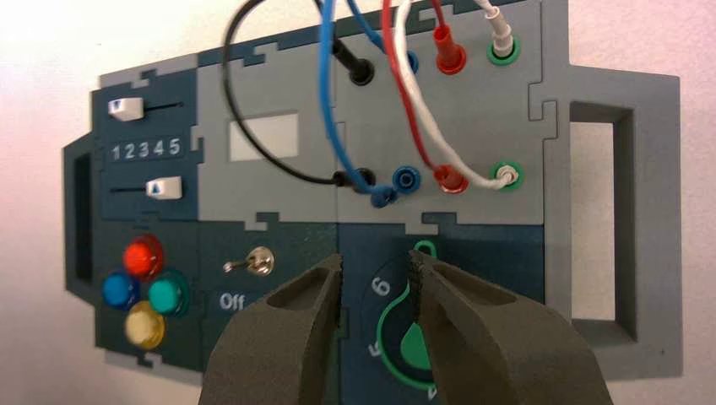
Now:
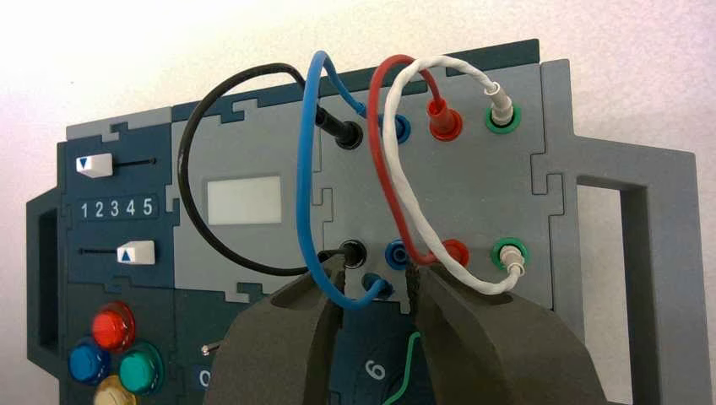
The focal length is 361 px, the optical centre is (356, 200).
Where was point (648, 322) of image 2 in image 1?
[630, 235]
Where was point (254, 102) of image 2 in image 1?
[274, 45]
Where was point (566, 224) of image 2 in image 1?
[559, 147]
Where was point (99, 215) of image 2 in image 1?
[129, 156]
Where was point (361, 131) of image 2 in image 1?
[373, 67]
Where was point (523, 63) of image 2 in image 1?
[525, 1]
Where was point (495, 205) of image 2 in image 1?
[494, 132]
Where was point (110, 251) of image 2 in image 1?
[139, 189]
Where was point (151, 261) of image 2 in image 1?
[178, 196]
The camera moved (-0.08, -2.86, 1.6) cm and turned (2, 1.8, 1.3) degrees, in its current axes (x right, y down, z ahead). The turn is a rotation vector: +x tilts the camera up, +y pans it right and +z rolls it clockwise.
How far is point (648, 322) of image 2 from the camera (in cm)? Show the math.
Same point in image 1: (630, 235)
Lens distortion: small
Corrected for the turn = (630, 235) rotated by (-2, -1.8, -1.3) degrees = (614, 241)
Shift in y = 241 - 322 = -81 px
Pixels from centre = 241 - 200 = 41 px
Depth = (focal length * move down - pixels from centre * move ahead) / shift = (361 * (-2.86) - 41 * 1.6) / (-81) = (-1032.46 - 65.6) / (-81) = -1098.06 / (-81) = 13.6 cm
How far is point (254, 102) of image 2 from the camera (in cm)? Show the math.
Same point in image 1: (274, 45)
Lens distortion: small
Corrected for the turn = (274, 45) rotated by (-2, -1.8, -1.3) degrees = (260, 61)
Shift in y = 61 - 102 = -41 px
Pixels from centre = 61 - 200 = -139 px
Depth = (focal length * move down - pixels from centre * move ahead) / shift = (361 * (-2.86) - (-139) * 1.6) / (-41) = (-1032.46 - (-222.4)) / (-41) = -810.06 / (-41) = 19.8 cm
